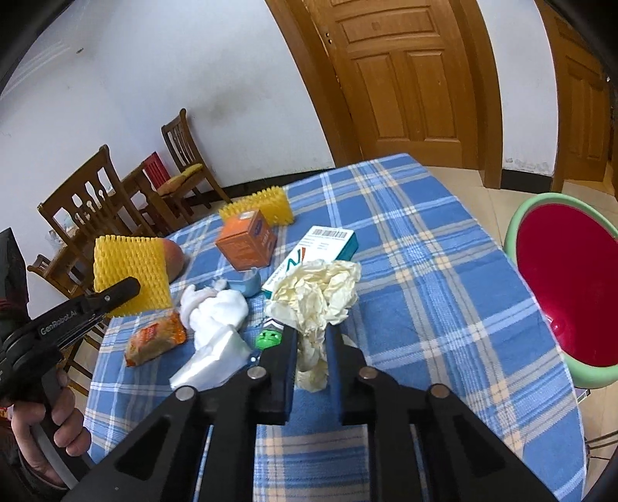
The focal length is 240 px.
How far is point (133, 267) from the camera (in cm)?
18.3
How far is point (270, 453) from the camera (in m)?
0.122
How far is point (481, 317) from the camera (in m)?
0.134
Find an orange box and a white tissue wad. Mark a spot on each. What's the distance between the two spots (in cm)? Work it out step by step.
Orange box: at (245, 241), depth: about 22.8 cm
White tissue wad: at (211, 367), depth: about 15.3 cm
Offset in the image plane: about 9.9 cm
Depth offset = 22.8 - 15.3 = 7.5 cm
Straight-line distance = sqrt(offset in the image plane^2 + depth offset^2) = sqrt(9.9^2 + 7.5^2) = 12.4 cm
